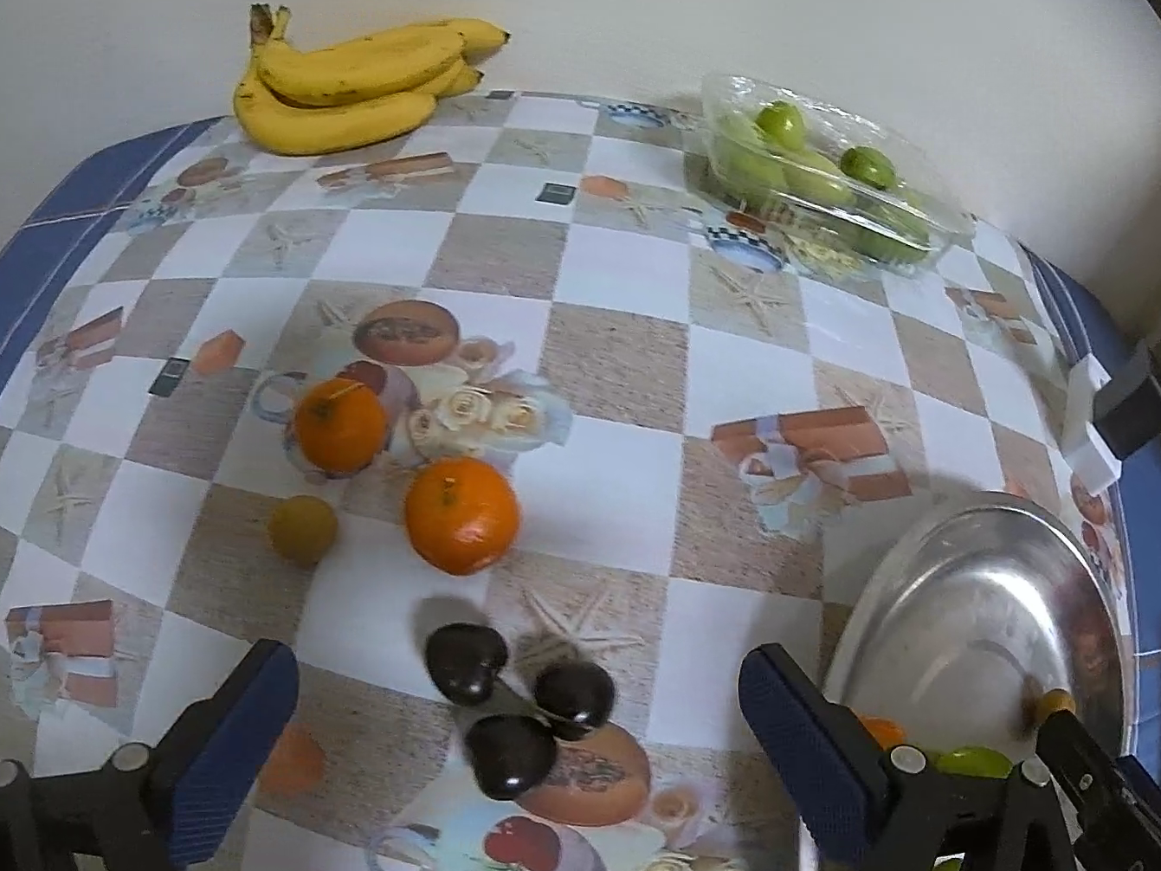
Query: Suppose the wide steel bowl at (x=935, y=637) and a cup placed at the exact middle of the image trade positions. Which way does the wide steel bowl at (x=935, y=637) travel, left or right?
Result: left
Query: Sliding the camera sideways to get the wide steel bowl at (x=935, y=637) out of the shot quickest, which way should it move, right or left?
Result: left
